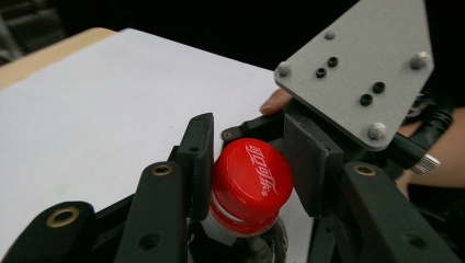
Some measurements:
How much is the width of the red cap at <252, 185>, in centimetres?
2.9
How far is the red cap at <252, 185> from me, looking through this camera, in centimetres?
8.7
